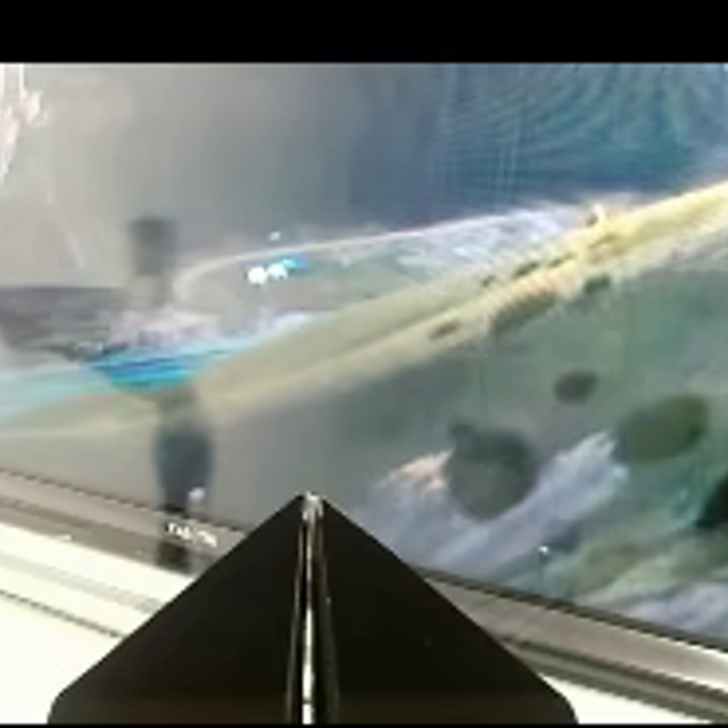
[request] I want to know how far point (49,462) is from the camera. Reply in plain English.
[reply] Measured from the camera, point (49,462) is 17.2 inches away.
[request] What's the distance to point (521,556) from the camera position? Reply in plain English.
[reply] Point (521,556) has a depth from the camera of 12.5 inches.
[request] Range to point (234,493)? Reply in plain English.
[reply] The camera's distance to point (234,493) comes out to 15.0 inches.
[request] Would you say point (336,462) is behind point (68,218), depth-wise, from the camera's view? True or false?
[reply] False.
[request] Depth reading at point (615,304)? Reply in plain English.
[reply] The depth at point (615,304) is 12.2 inches.
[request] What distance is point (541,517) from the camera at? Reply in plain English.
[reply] Relative to the camera, point (541,517) sits at a depth of 12.5 inches.
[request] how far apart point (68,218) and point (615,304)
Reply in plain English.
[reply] Taking depth into account, point (68,218) and point (615,304) are 10.3 inches apart.
